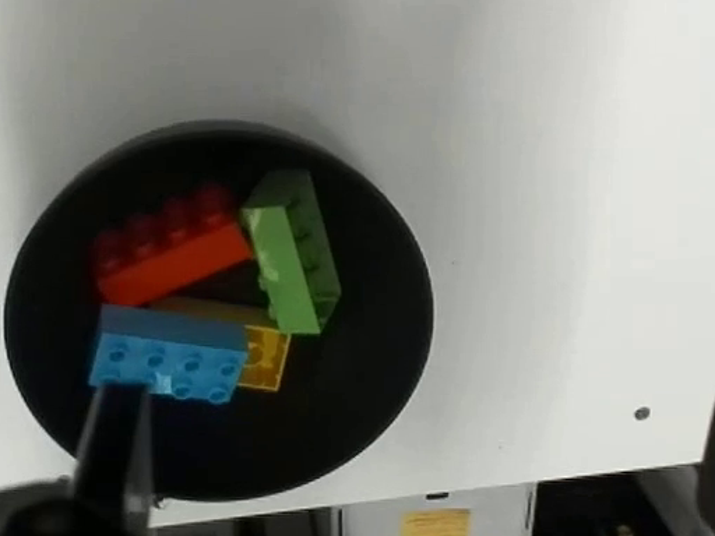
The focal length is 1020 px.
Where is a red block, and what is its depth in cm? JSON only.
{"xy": [171, 246], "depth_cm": 43.4}
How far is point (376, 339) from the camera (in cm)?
45.4
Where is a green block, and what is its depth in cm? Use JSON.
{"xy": [282, 218], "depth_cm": 42.3}
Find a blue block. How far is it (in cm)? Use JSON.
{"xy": [171, 351], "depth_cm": 43.6}
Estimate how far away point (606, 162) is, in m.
0.48
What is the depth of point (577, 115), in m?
0.47
